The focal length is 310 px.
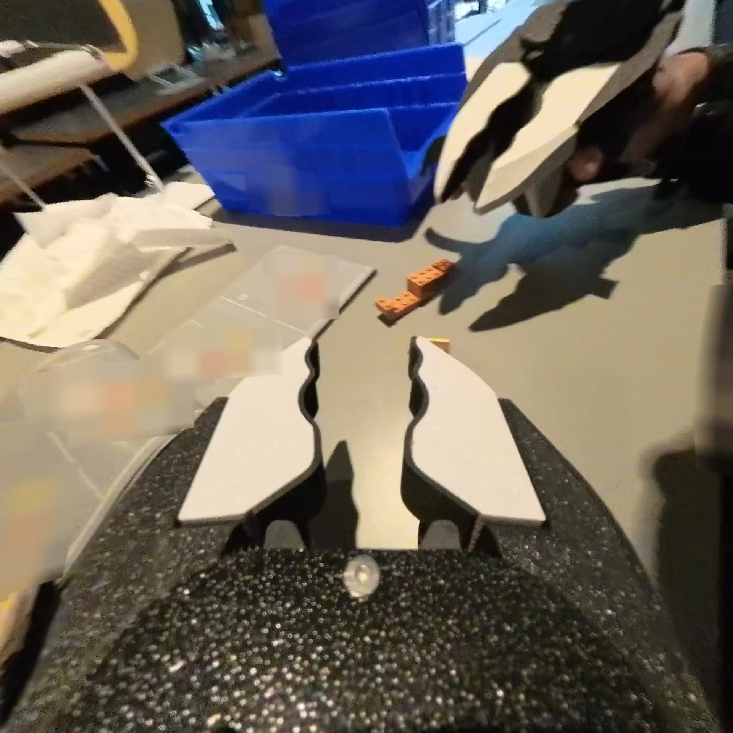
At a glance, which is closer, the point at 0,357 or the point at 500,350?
the point at 500,350

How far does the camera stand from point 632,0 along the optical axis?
15.8 cm

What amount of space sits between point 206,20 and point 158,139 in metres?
1.462

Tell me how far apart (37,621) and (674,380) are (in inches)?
14.49

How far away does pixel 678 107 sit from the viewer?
0.661ft

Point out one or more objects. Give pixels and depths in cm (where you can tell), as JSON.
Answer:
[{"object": "longer orange stepped assembly", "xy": [414, 287], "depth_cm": 24.2}, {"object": "open instruction booklet", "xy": [277, 301]}]

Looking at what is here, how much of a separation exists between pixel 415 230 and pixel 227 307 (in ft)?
0.663

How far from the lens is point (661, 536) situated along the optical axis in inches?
5.37

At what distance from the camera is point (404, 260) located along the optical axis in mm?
290

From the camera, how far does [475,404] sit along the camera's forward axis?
9.0 centimetres

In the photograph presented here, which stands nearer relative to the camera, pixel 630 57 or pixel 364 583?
pixel 364 583

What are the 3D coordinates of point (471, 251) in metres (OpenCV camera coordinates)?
(0.096, -0.105, 0.281)

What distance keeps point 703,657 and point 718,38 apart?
106.3cm

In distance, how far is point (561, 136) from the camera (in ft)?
0.504

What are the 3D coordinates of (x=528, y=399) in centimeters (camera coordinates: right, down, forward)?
(9.8, 2.0, 18.6)

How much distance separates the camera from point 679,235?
248 millimetres

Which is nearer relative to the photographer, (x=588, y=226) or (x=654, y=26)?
(x=654, y=26)

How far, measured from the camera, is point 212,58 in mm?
1835
